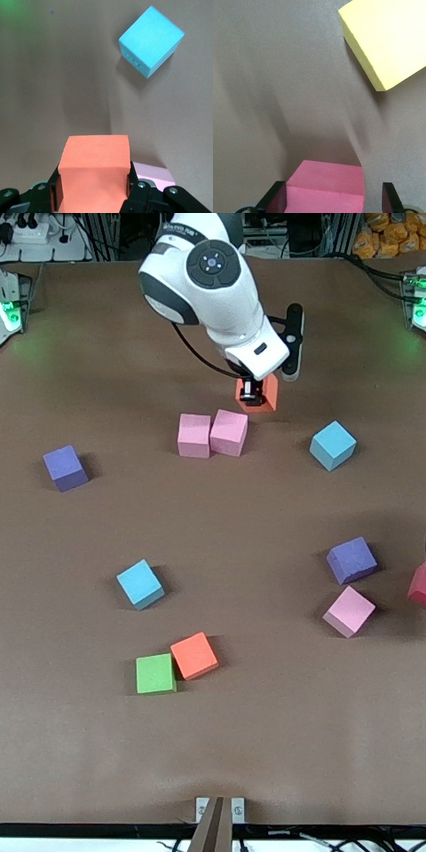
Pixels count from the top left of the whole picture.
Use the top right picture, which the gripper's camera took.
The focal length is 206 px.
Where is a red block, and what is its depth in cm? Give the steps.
Location: (325, 201)
Edge pixels: (286, 201), (362, 209)
Apparent size = √((362 − 286)² + (209 − 201)²) = 76 px
Physical size ≈ 5.5 cm
Depth = focal length × physical size / apparent size = 206 × 5.5 / 76 = 14.9 cm
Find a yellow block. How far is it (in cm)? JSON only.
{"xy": [402, 36], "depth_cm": 13.0}
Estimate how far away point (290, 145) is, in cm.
20.7
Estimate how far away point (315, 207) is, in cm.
14.7
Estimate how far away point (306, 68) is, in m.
0.195
